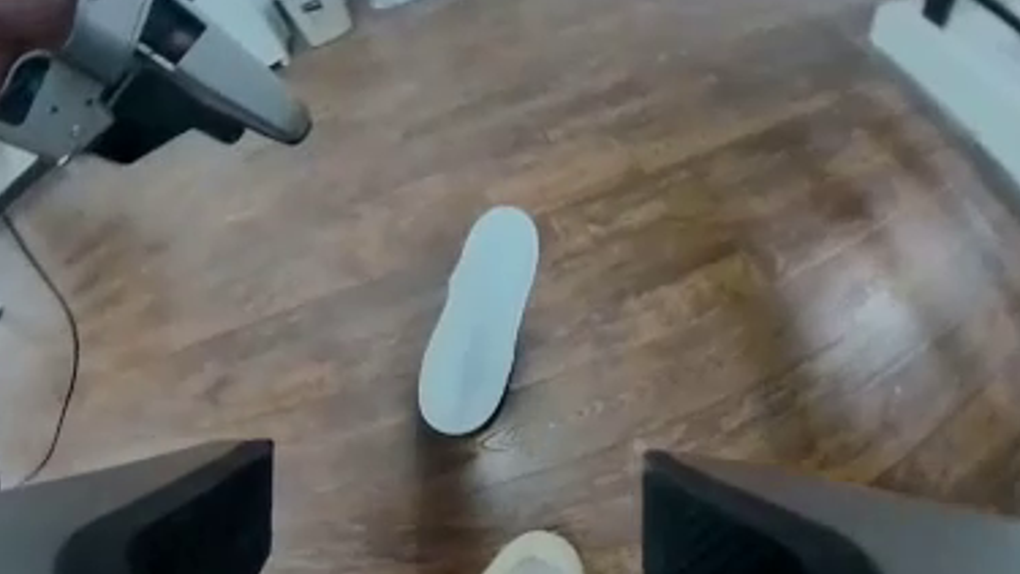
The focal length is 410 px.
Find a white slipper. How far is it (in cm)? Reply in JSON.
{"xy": [469, 357], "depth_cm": 52.8}
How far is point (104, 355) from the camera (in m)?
0.74
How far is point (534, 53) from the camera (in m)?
0.88
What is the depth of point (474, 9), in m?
1.08
